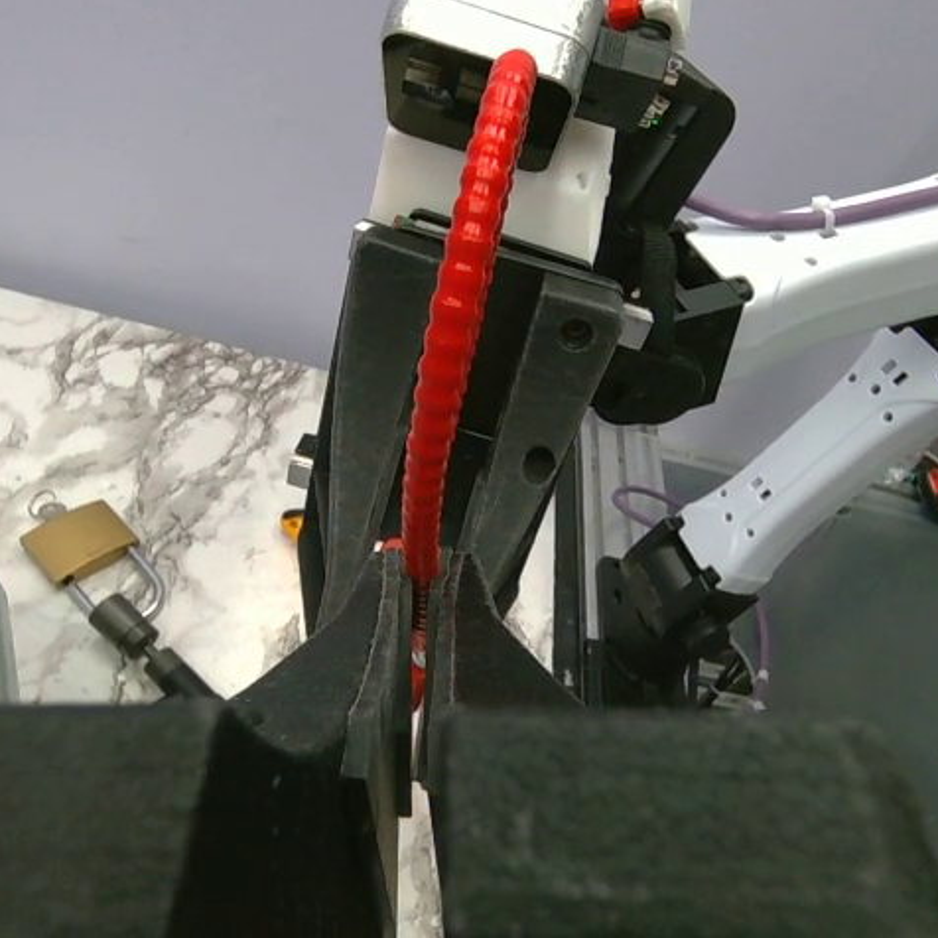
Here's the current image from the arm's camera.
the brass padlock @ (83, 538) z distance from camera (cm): 57.5
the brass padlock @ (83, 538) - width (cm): 6.6
